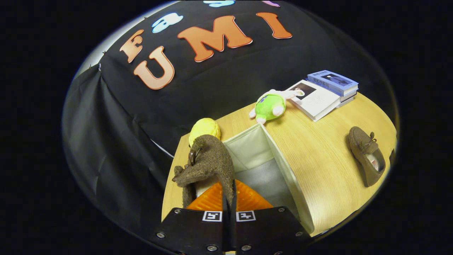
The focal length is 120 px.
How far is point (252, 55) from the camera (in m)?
0.512
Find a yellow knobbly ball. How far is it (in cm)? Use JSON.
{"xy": [205, 126], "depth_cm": 48.8}
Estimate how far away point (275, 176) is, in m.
0.283
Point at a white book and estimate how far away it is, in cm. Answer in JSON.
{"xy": [320, 100], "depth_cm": 34.7}
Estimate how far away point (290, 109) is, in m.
0.482
